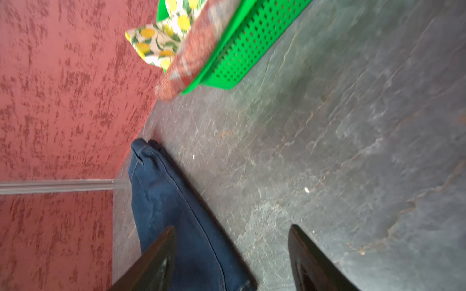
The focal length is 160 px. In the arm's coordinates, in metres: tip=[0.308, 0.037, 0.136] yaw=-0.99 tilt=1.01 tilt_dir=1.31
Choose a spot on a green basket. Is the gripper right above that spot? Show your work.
Green basket: at (261, 19)
Where the gripper would land: (310, 208)
Gap right in the image ≈ -0.010 m
Gap up in the image ≈ 0.194 m
Image right, in the arm's axes = (cos(yaw), sin(yaw)) = (cos(-0.99), sin(-0.99)) = (0.549, -0.836)
Image up, in the arm's axes = (-sin(yaw), cos(yaw)) = (0.836, 0.549)
Move = gap right × image right + gap up × image up = -0.010 × (0.549, -0.836) + 0.194 × (0.836, 0.549) = (0.157, 0.115) m
Goal = tip + move = (0.308, 0.037) + (0.157, 0.115) = (0.465, 0.152) m
Distance to move = √(0.157² + 0.115²) = 0.195 m
Lined up (within 0.02 m)? 0.195 ≥ 0.02, so no
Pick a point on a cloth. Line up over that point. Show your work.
Cloth: at (165, 204)
Where the gripper would land: (310, 208)
Gap right in the image ≈ -0.308 m
Gap up in the image ≈ -0.021 m (measured parallel to the ground, though from here the point appears above the landing spot)
Image right, in the arm's axes = (cos(yaw), sin(yaw)) = (cos(-0.99), sin(-0.99)) = (0.549, -0.836)
Image up, in the arm's axes = (-sin(yaw), cos(yaw)) = (0.836, 0.549)
Move = gap right × image right + gap up × image up = -0.308 × (0.549, -0.836) + (-0.021) × (0.836, 0.549) = (-0.187, 0.246) m
Goal = tip + move = (0.308, 0.037) + (-0.187, 0.246) = (0.121, 0.283) m
Distance to move = √((-0.187)² + 0.246²) = 0.309 m
Already lined up (within 0.02 m)? 0.309 ≥ 0.02, so no
